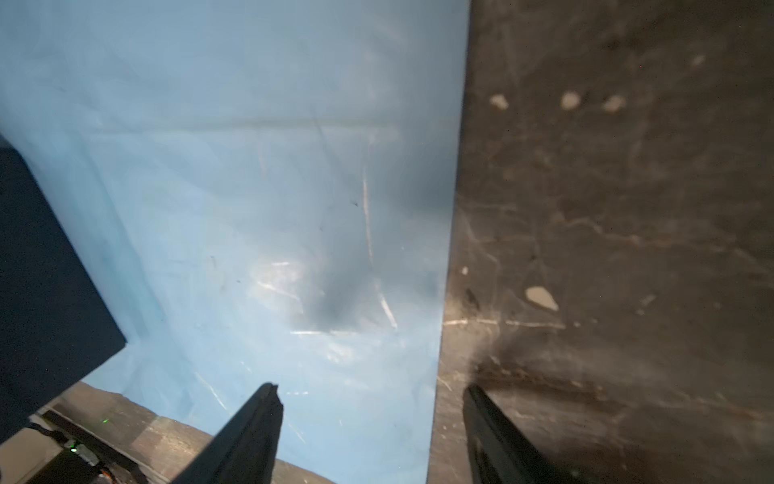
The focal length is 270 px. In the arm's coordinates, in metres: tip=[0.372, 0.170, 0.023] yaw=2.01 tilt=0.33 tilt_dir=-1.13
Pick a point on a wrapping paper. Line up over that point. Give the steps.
Wrapping paper: at (272, 189)
Where the gripper would land: (388, 362)
Error right in the picture: about -0.039 m
Error up in the picture: about 0.063 m
Picture right, in the arm's axes = (cos(yaw), sin(yaw)) = (cos(2.01), sin(2.01)) = (-0.425, 0.905)
Picture up, in the arm's axes = (-sin(yaw), cos(yaw)) = (-0.905, -0.425)
Move = error right * picture right + error up * picture up = -0.039 * (-0.425, 0.905) + 0.063 * (-0.905, -0.425) = (-0.040, -0.062) m
Target = tip + move = (0.372, 0.170) + (-0.040, -0.062) = (0.332, 0.108) m
Length of the move = sqrt((-0.040)^2 + (-0.062)^2) = 0.074 m
Lined up to begin with (within 0.02 m)? 0.074 >= 0.02, so no
